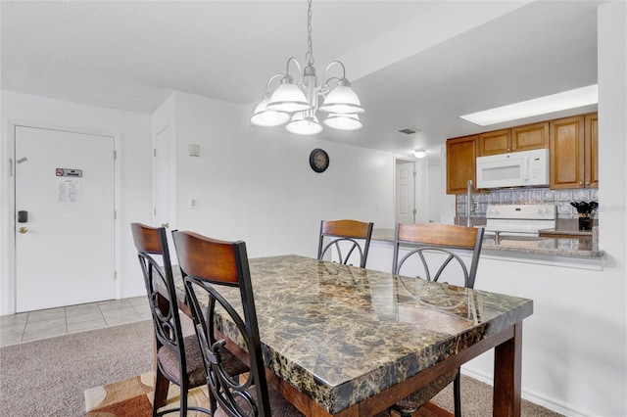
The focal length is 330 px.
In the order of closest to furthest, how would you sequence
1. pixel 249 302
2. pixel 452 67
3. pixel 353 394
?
pixel 353 394 → pixel 249 302 → pixel 452 67

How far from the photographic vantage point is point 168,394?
1.83m

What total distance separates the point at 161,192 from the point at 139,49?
5.45 feet

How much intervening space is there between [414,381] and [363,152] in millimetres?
4603

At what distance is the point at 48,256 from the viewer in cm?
339

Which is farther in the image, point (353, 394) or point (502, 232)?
point (502, 232)

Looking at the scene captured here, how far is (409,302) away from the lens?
103 cm

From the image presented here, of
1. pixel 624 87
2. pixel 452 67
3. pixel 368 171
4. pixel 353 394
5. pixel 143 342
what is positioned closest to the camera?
pixel 353 394

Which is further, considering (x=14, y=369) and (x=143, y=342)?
(x=143, y=342)

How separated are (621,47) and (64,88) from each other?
4121 mm

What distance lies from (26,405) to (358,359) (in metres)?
2.06

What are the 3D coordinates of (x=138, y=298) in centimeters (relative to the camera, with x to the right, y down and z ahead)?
(-204, 105, 382)

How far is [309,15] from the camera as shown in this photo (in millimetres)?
1900

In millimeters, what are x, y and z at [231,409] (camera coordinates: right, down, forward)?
(-221, 543, 882)

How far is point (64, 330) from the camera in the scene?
9.19 ft

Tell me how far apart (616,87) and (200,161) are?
3.10 meters

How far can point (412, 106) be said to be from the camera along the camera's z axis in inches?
120

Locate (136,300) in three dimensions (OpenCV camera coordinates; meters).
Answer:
(-2.02, 1.05, 3.74)

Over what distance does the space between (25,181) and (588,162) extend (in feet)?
18.6

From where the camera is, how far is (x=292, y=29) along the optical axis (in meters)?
2.09

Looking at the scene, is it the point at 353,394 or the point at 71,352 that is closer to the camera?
the point at 353,394

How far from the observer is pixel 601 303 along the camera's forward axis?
1491mm

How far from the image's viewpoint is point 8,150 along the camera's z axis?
319cm
